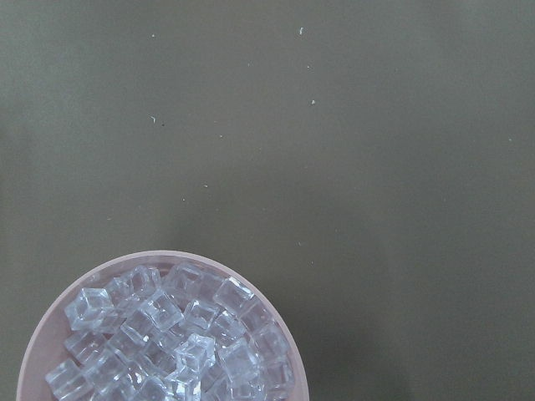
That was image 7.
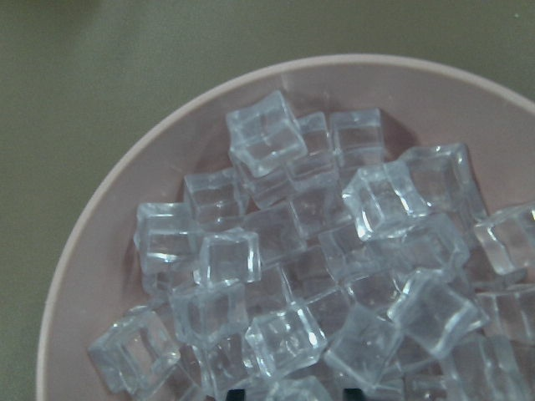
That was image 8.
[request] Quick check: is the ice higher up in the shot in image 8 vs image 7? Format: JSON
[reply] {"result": "yes"}
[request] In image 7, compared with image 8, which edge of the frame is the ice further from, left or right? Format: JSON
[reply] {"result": "right"}
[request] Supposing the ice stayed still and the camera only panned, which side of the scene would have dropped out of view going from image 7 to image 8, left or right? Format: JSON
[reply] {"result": "right"}
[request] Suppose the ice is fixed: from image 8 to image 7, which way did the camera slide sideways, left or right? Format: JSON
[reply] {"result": "right"}
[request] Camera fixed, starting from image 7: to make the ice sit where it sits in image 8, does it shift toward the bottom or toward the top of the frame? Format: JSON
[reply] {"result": "toward the top"}
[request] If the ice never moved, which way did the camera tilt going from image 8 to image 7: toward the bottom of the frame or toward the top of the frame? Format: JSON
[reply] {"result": "toward the top of the frame"}
